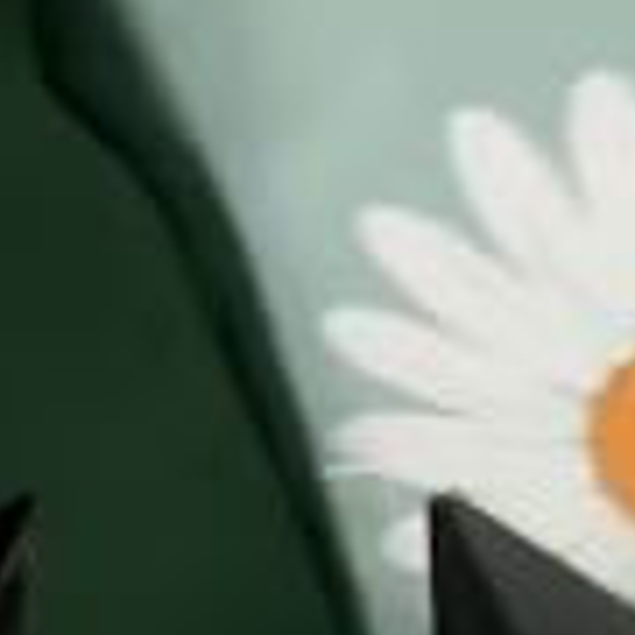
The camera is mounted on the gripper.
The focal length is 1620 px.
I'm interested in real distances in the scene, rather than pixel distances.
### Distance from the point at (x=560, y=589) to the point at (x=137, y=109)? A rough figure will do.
It comes to 11 centimeters.

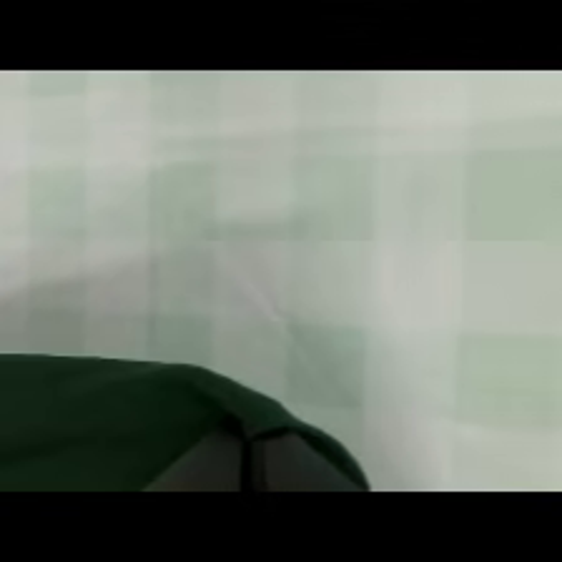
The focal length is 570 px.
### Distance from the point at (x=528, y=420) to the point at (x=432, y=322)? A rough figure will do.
It comes to 6 centimeters.

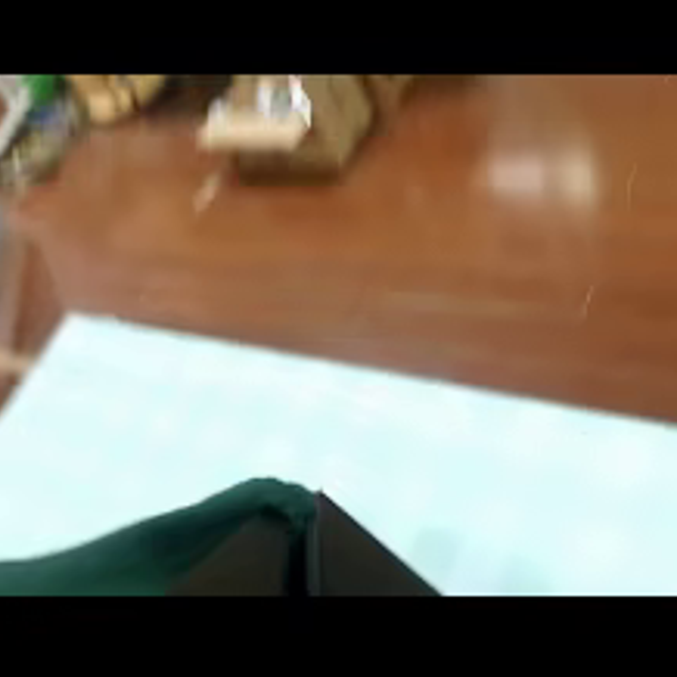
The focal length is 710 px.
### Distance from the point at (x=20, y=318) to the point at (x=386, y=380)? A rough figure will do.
It comes to 60 centimeters.

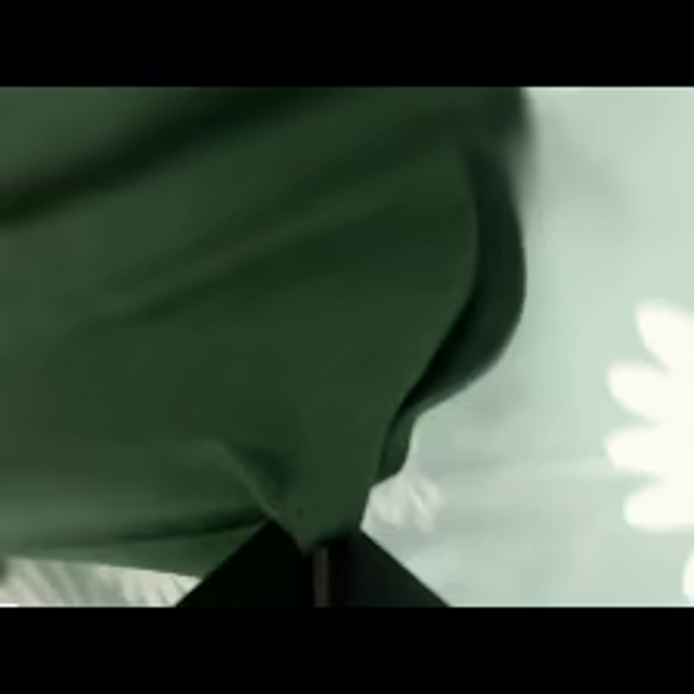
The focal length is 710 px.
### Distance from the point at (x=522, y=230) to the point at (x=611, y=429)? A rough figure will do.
It comes to 7 centimeters.

